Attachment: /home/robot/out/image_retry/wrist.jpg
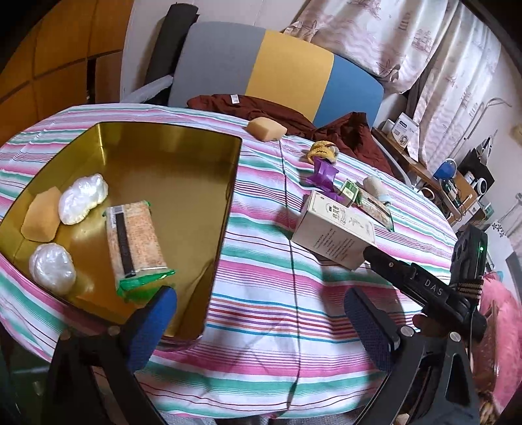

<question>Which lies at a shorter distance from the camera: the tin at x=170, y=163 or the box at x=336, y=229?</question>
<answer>Pretty sure it's the box.</answer>
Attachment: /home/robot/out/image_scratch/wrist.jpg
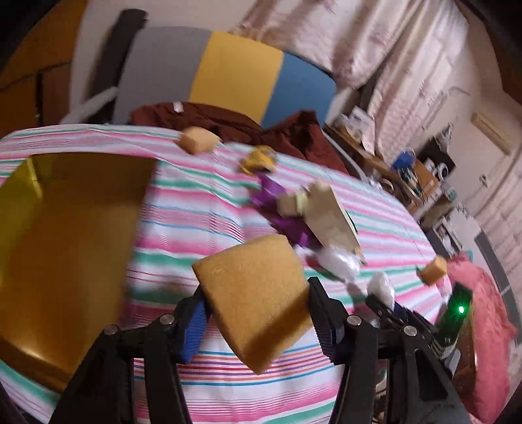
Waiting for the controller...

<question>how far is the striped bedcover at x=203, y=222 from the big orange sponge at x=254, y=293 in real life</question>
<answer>I'd say 17.7 centimetres.</answer>
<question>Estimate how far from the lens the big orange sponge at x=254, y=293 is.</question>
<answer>Looks like 10.1 centimetres.</answer>
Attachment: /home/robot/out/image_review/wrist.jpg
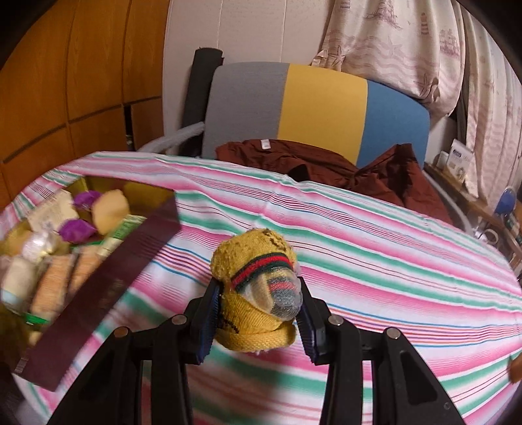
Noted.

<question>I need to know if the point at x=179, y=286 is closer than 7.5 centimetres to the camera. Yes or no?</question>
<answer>no</answer>
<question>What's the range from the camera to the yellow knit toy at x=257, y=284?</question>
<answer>Approximately 8.7 centimetres.</answer>
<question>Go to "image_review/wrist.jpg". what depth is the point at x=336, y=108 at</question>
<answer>Approximately 72.0 centimetres.</answer>
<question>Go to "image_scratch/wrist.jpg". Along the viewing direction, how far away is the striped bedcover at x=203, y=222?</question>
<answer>Depth: 25.7 centimetres.</answer>
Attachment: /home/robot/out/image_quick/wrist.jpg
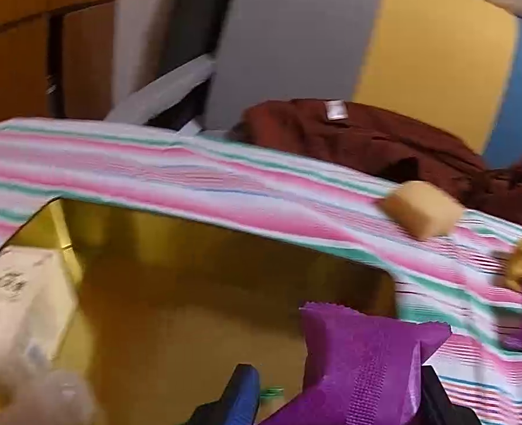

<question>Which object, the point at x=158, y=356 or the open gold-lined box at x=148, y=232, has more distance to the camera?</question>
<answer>The open gold-lined box at x=148, y=232 is more distant.</answer>
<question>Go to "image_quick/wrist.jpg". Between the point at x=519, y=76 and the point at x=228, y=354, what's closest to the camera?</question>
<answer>Pretty sure it's the point at x=228, y=354.</answer>
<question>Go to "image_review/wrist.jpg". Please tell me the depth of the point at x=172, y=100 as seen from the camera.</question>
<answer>Depth: 111.4 centimetres.</answer>
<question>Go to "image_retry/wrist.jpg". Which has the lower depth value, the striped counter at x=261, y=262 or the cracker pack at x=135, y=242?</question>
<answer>That's the cracker pack.</answer>
